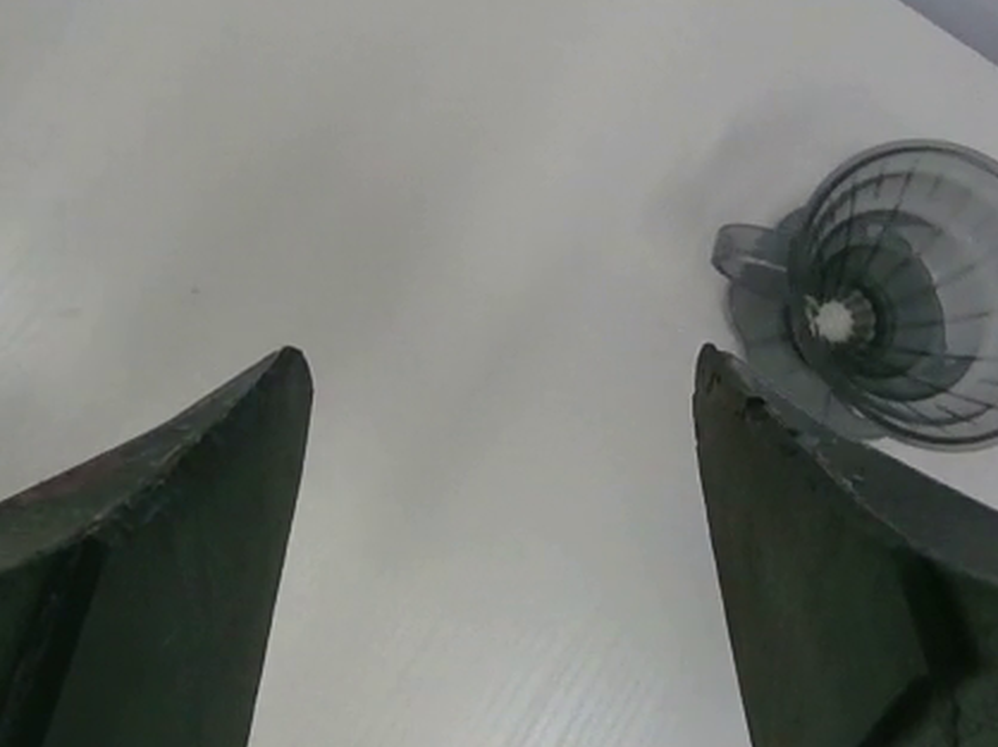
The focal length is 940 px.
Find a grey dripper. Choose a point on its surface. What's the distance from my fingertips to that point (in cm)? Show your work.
Where the fingertips would meet: pixel (501, 371), depth ≈ 14.9 cm
Grey dripper: pixel (937, 289), depth ≈ 36.0 cm
Ahead = object depth − fingertip depth = 36.0 − 14.9 = 21.1 cm
Right of the fingertips ≈ 16.3 cm
Down from the fingertips ≈ -0.2 cm
Distance = √(ahead² + right² + down²) = √(21.1² + 16.3² + (-0.2)²) = 26.7 cm
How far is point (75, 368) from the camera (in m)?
0.35
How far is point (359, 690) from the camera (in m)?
0.34
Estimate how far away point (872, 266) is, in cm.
36.7
